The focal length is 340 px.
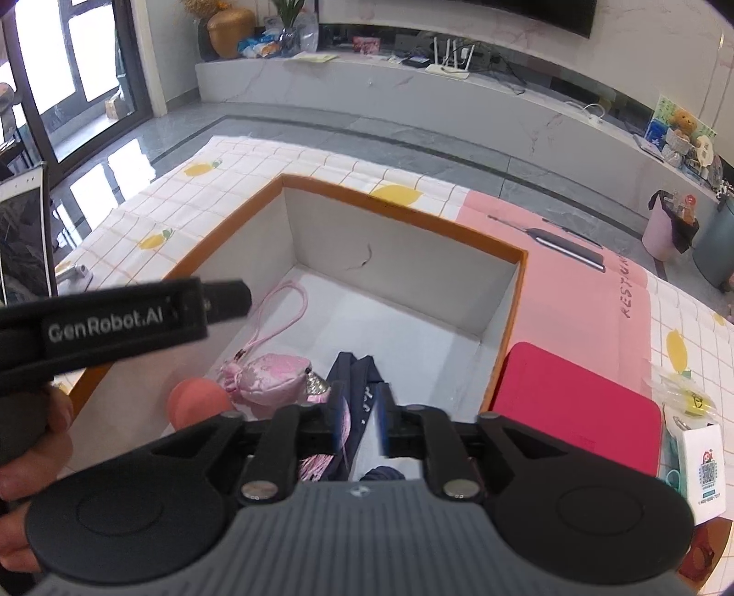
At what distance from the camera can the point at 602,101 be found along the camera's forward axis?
1094 millimetres

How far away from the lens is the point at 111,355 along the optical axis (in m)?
0.07

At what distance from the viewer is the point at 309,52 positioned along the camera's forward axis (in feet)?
4.87

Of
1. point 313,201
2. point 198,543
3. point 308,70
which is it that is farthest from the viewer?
point 308,70

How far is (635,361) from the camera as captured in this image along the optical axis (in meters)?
0.29

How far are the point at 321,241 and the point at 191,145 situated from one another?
5.176ft

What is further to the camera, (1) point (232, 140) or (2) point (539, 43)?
(2) point (539, 43)

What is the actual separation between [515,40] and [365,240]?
1.59 metres

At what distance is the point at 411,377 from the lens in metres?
0.28

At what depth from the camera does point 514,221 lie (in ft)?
1.33

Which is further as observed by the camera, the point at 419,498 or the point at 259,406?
the point at 259,406

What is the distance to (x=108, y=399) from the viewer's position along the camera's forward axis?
0.18 metres

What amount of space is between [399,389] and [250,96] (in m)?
2.06

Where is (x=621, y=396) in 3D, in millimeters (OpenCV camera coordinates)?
(148, 50, 151)

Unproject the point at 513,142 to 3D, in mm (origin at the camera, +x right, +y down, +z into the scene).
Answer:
(671, -737, 1293)

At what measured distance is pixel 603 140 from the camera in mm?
1052

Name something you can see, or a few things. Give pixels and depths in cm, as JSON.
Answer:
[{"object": "dark blue cloth", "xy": [353, 372], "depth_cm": 26.9}, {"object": "red mat", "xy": [574, 408], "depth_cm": 14.9}, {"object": "tablecloth", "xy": [183, 206], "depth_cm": 42.8}, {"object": "peach ball", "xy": [197, 404], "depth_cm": 21.9}, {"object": "pouch", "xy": [271, 378], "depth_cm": 22.6}]

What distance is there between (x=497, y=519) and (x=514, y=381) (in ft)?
0.40
